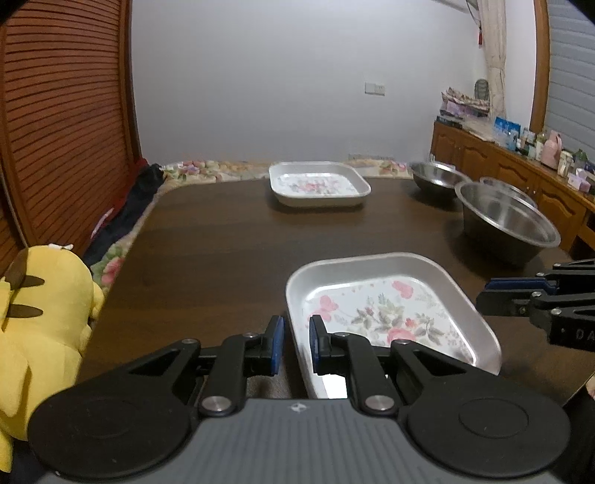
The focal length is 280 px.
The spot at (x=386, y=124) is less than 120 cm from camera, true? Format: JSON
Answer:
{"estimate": false}
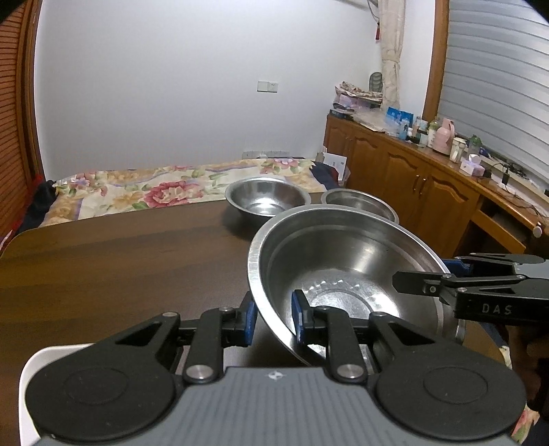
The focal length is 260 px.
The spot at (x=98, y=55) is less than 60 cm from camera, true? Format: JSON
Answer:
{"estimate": false}
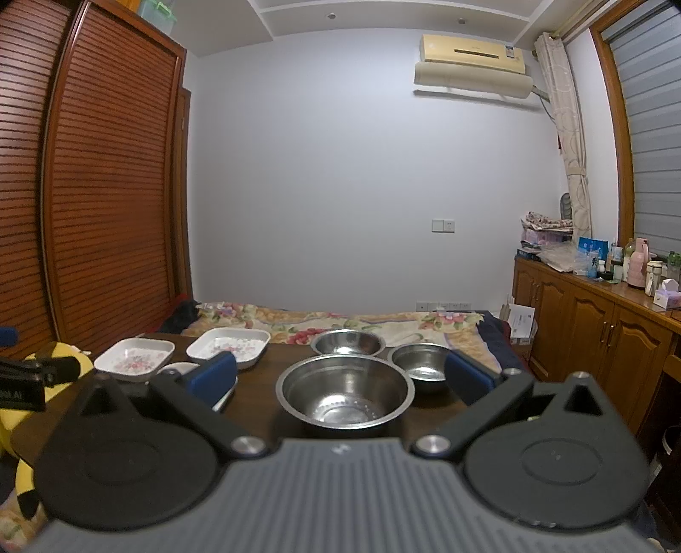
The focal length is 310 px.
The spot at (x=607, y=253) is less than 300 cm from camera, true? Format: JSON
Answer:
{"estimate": true}
